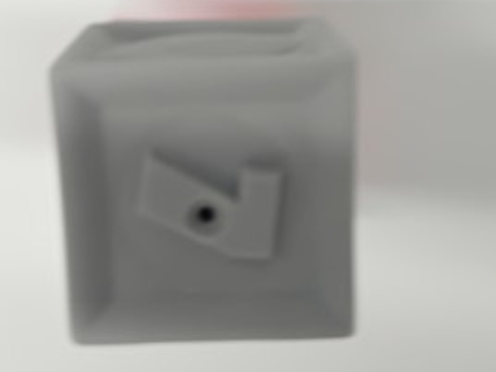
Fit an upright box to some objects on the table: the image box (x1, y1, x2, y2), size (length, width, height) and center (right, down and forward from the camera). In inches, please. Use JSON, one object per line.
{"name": "gray plastic cube", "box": [52, 20, 355, 342], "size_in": [2.2, 2.1, 4.2], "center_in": [-0.3, -0.5, 8.7]}

